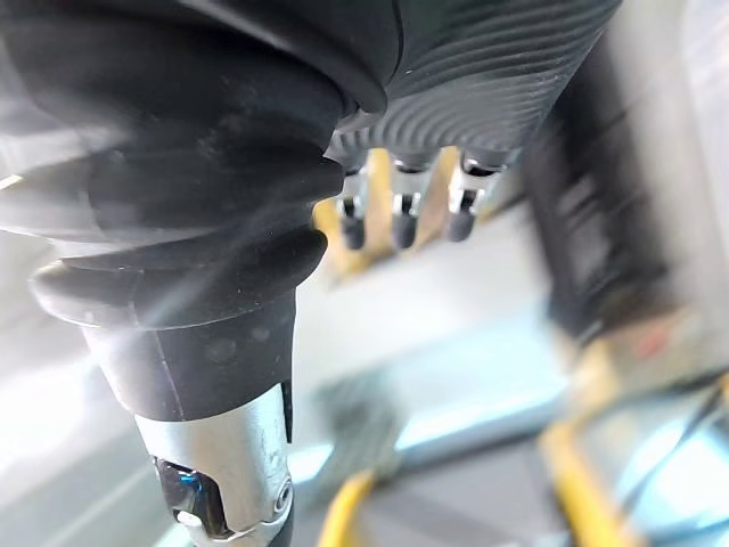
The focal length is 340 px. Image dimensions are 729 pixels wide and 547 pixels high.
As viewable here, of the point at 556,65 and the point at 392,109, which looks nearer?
the point at 556,65

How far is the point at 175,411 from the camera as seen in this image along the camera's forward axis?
0.083 metres

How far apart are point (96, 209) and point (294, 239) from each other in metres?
0.032

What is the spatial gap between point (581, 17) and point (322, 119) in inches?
3.12

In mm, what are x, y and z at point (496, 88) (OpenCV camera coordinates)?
(31, -44, 77)

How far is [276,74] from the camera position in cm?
4.9

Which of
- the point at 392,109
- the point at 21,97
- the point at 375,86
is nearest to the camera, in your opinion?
the point at 21,97

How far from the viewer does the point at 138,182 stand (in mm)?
50

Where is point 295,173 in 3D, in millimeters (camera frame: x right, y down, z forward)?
(-11, -20, 62)

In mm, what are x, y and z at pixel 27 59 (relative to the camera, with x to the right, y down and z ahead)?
(-37, -26, 38)

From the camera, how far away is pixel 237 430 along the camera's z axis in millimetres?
90

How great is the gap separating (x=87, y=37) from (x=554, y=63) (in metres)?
0.077

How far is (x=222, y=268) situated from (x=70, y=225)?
2.3cm

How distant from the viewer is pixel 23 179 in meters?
0.047

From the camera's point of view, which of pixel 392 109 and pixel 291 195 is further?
pixel 392 109

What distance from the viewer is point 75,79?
1.58 inches

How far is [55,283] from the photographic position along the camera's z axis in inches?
2.41

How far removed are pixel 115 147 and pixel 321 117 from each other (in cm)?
3.3

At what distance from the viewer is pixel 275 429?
0.097 m

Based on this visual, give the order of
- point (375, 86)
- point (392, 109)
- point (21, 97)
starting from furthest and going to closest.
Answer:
1. point (392, 109)
2. point (375, 86)
3. point (21, 97)

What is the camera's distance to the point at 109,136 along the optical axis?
4.6 centimetres

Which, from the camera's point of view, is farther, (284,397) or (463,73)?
(284,397)

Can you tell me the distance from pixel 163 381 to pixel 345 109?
0.235 feet
